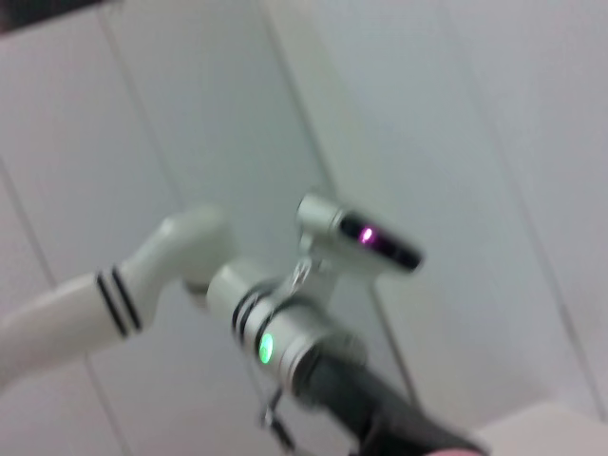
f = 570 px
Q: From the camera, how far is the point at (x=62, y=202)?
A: 145.6 cm from the camera.
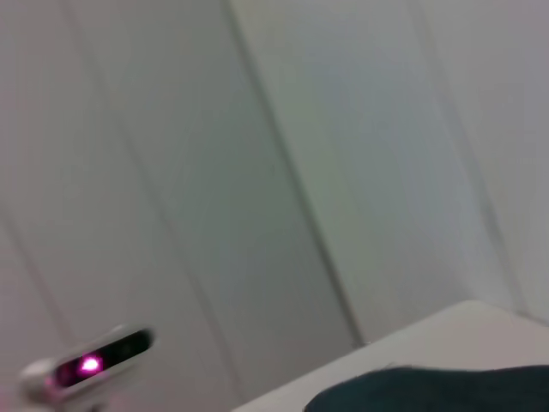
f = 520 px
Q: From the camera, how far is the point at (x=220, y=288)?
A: 106.0 cm from the camera.
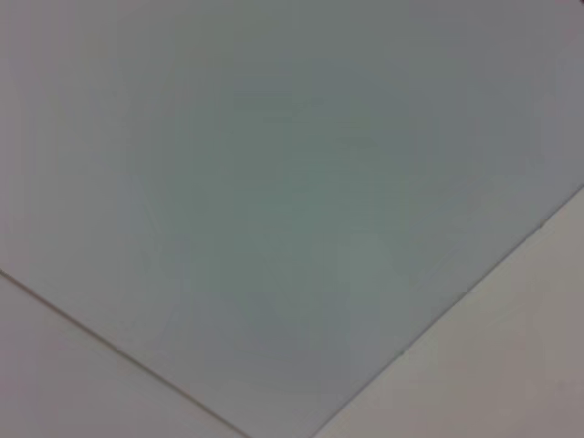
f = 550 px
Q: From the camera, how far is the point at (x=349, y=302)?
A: 39.4 cm from the camera.
